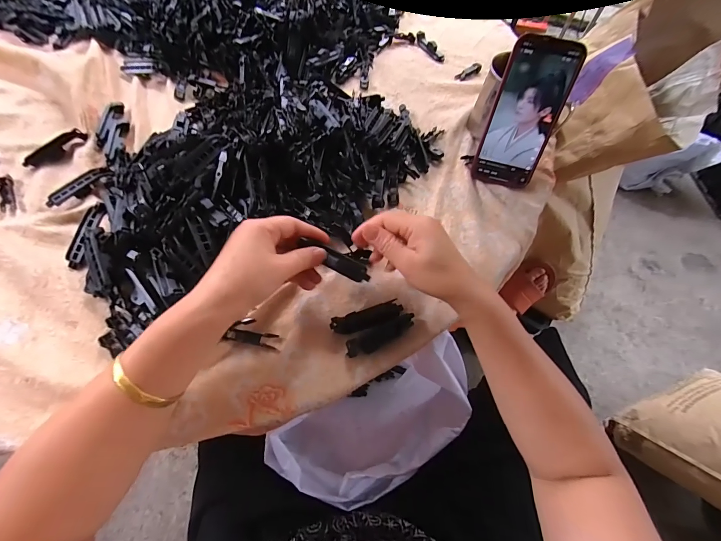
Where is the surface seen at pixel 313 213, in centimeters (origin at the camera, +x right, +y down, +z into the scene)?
(-5.2, -6.3, 35.7)

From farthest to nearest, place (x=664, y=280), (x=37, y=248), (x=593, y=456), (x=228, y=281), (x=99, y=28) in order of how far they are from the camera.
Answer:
(x=664, y=280) → (x=99, y=28) → (x=37, y=248) → (x=593, y=456) → (x=228, y=281)

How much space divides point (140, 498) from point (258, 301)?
98.0 cm

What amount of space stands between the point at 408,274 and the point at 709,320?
4.247 feet

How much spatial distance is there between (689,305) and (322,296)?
1282mm

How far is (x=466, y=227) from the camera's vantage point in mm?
392

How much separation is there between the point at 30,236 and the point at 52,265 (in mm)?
52

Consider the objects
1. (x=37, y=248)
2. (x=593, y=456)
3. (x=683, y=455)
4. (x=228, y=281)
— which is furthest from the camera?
(x=683, y=455)

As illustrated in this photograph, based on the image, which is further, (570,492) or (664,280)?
(664,280)

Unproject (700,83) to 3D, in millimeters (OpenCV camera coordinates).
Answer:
(442, -243, 422)

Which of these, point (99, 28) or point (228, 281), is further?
point (99, 28)

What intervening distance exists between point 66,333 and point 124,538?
0.869 metres

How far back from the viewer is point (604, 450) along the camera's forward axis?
0.293 metres

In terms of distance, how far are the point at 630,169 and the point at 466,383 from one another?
112.6 centimetres

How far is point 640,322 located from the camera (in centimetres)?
106.3

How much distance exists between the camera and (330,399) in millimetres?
305

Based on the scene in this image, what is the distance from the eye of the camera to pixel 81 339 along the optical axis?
304mm

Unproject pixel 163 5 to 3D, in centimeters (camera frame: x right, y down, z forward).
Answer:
(-30.0, -40.3, 49.4)

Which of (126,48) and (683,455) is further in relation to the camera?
(683,455)

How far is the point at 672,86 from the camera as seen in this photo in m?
0.450

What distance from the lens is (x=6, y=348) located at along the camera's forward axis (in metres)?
0.294

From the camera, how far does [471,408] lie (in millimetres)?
482

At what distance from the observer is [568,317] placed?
79.3 centimetres
